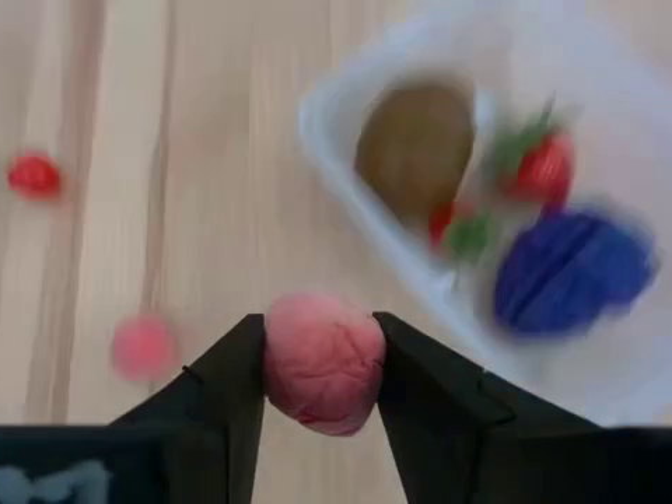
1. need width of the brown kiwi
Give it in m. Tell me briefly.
Around 0.046 meters, I'd say.
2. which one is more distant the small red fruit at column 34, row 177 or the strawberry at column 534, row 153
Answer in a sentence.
The farther one is the small red fruit.
